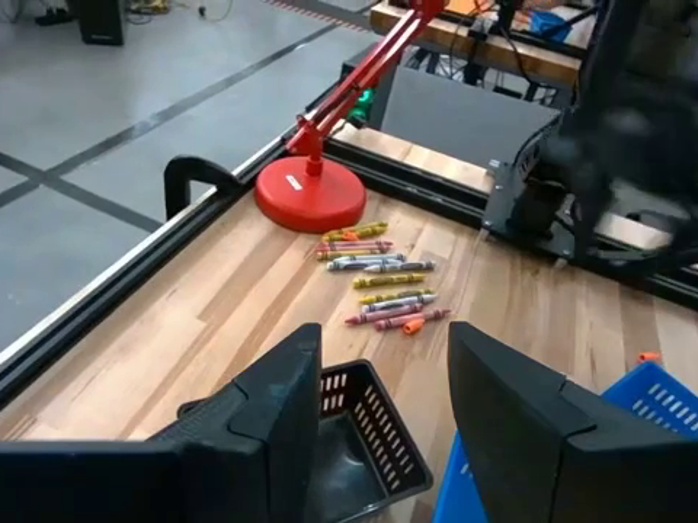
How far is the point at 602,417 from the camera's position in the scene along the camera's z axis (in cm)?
6.4

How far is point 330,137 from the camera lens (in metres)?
0.750

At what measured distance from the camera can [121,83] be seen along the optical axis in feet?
9.333

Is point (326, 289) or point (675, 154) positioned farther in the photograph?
point (326, 289)

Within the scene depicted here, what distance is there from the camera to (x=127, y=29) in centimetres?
350.1

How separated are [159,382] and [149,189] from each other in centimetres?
188.9

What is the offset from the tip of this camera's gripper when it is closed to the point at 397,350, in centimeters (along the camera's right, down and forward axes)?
(4.0, 7.0, 36.7)

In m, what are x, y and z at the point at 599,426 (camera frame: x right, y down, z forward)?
(0.033, 0.021, 0.061)

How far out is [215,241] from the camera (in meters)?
0.549

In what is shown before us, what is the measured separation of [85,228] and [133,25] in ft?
8.300

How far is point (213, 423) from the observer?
6.1cm

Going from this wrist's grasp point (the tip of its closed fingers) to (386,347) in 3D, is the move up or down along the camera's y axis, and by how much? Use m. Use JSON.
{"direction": "down", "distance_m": 0.068}

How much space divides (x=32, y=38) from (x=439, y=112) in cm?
301.3

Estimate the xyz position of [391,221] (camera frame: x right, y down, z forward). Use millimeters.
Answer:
(58, -54, 641)

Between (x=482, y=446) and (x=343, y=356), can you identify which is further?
(x=343, y=356)

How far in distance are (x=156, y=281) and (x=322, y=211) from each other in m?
0.212

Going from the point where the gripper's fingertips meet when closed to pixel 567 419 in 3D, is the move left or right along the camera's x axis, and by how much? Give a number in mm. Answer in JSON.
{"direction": "right", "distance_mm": 20}

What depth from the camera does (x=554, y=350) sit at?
51.4 centimetres

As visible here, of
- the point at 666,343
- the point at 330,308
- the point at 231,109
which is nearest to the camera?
the point at 330,308

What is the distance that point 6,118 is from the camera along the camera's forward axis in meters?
2.348

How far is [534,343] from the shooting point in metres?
0.516

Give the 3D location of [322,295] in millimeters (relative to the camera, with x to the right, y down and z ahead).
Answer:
(-30, 37, 516)

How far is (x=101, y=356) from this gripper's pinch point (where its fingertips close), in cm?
38.3

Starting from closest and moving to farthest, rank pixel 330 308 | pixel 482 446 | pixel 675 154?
pixel 482 446 < pixel 675 154 < pixel 330 308

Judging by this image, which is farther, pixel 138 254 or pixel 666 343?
pixel 666 343

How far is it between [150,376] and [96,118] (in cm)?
254.5

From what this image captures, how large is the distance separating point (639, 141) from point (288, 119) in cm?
269.5
